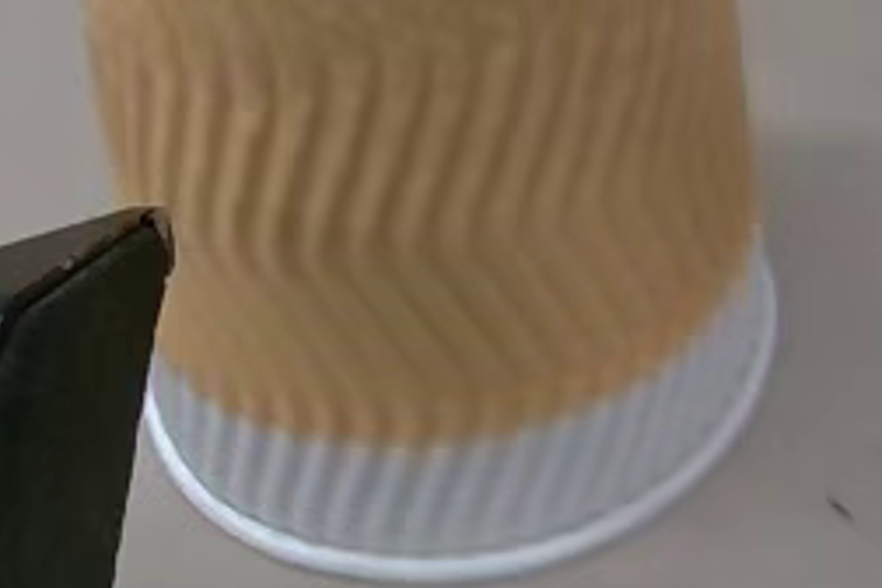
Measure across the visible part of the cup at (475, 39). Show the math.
True size ≈ 6.9 cm
Edge pixels: (94, 90), (736, 5)
Size in the image = √((736 - 94)² + (90 - 5)²) = 648 px
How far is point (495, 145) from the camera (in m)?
0.14
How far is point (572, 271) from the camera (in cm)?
14.5
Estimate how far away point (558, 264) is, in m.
0.14
